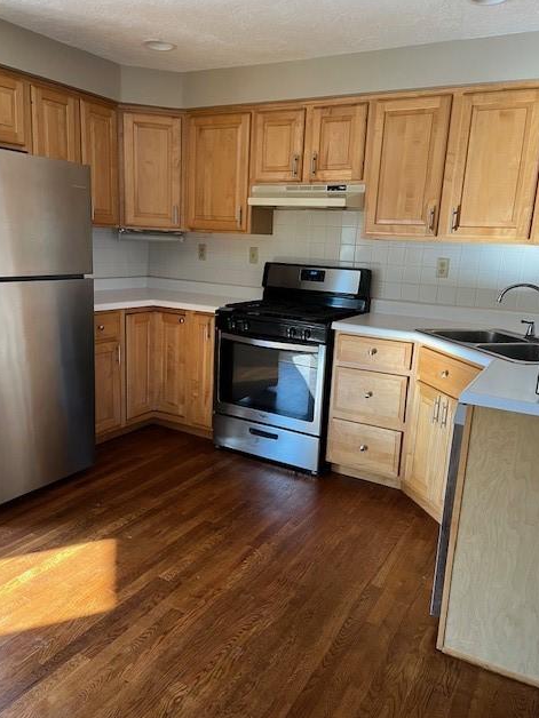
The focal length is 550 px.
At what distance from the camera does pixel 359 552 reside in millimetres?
2434

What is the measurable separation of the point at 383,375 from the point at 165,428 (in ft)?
5.58

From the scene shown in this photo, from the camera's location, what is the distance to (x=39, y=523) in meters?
2.56

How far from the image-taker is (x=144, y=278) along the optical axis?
432cm

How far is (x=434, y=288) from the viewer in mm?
3325

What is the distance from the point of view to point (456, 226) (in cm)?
293

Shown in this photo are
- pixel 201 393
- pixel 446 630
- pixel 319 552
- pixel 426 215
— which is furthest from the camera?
pixel 201 393

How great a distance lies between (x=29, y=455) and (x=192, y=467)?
0.94 meters

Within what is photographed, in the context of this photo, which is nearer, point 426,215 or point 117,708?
point 117,708

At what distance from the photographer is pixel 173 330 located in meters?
3.68

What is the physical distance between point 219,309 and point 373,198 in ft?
3.67

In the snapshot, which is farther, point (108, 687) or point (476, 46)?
point (476, 46)

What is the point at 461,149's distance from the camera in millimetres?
2861

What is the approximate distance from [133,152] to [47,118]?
2.10ft

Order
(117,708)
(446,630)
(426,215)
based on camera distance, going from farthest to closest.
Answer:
(426,215)
(446,630)
(117,708)

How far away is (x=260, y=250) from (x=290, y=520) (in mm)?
1952

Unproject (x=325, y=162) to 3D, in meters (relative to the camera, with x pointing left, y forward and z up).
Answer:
(-0.33, 3.25, 1.15)

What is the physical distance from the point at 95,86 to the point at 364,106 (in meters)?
1.62

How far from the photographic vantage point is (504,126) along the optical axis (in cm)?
275

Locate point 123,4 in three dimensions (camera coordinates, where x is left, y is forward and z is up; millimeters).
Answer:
(671, 2545, 1627)

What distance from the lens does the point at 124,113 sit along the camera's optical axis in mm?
3588

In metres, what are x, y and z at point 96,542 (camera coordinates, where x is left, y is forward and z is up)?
(0.75, 2.42, -0.80)

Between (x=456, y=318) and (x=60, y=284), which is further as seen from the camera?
(x=456, y=318)
